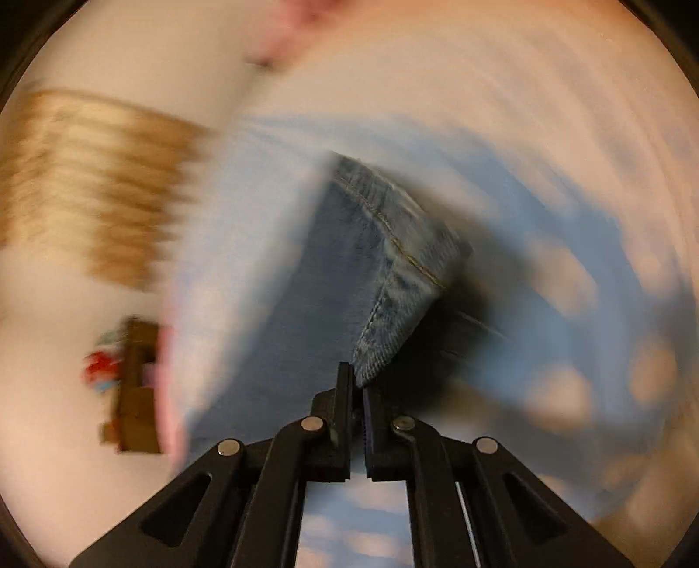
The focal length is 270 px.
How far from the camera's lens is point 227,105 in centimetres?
153.7

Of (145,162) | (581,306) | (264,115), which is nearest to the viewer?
(581,306)

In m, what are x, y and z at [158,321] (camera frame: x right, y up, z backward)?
(-1.934, -0.230, -2.185)

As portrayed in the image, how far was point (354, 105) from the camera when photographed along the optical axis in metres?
0.254

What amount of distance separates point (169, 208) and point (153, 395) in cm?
152.0

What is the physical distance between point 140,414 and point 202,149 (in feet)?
6.847

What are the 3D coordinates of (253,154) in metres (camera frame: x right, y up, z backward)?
(-0.224, 0.330, -0.520)

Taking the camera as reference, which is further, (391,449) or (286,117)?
(286,117)

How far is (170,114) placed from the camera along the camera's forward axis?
134.6cm

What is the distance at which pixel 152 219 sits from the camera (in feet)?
5.557

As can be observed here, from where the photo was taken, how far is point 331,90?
12.12 inches

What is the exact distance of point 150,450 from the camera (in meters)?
1.501

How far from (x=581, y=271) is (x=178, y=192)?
240.2cm

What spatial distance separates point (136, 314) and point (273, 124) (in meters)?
2.538

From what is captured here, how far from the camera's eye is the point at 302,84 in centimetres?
43.6

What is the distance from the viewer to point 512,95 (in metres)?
0.120

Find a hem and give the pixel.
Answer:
[393, 314]

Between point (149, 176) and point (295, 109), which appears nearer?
point (295, 109)
